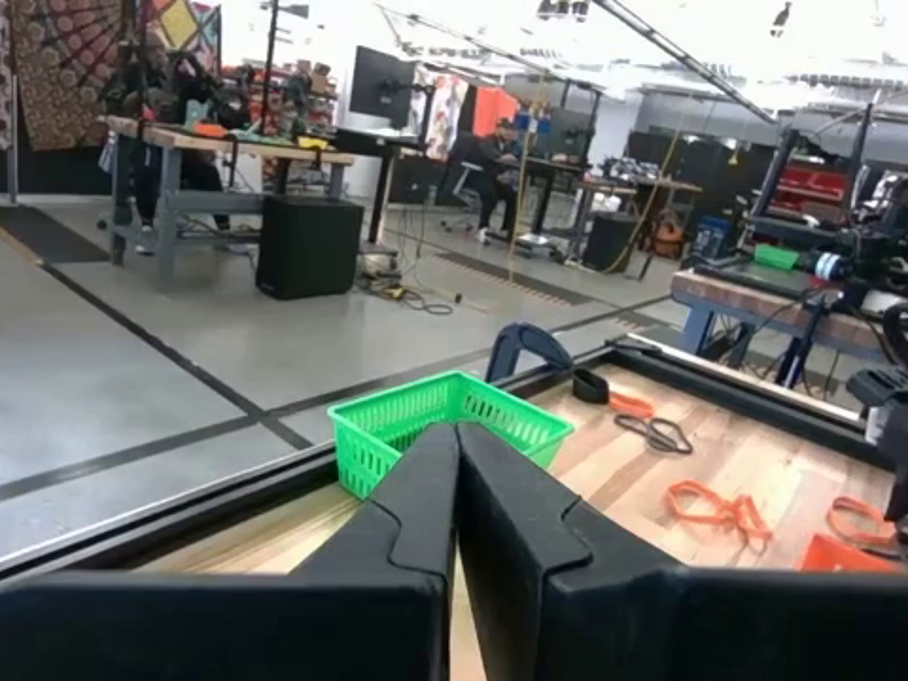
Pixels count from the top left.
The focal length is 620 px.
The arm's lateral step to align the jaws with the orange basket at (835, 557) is 24 cm right.
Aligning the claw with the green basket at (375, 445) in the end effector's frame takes 3 cm left and 13 cm down.
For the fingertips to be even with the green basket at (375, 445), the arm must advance 24 cm.
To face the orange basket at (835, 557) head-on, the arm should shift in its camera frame down.
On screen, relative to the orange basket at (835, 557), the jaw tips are higher.
